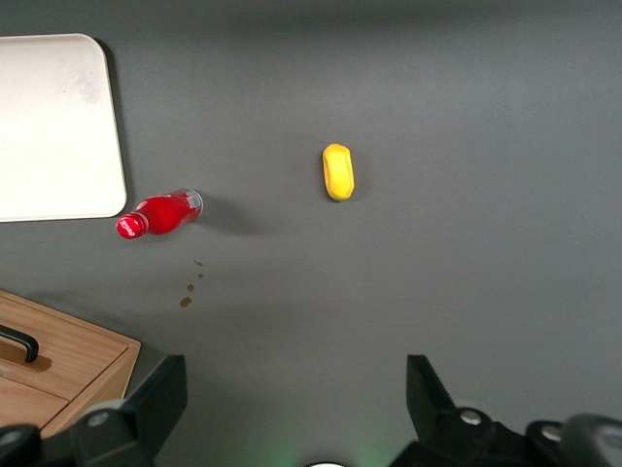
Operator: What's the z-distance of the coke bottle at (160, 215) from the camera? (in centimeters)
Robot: Around 46cm.
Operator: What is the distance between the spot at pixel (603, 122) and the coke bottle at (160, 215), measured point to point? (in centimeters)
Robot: approx 66cm
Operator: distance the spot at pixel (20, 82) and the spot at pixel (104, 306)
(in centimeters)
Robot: 37cm or so.
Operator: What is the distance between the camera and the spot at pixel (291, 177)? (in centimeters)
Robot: Estimated at 58cm.
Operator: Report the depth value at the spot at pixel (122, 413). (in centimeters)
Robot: Somewhere near 10cm.
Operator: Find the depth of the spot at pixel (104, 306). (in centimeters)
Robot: Somewhere near 63cm.
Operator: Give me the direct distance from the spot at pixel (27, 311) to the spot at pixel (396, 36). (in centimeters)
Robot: That's roughly 72cm.
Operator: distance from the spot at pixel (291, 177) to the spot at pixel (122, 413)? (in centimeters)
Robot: They're about 50cm apart.
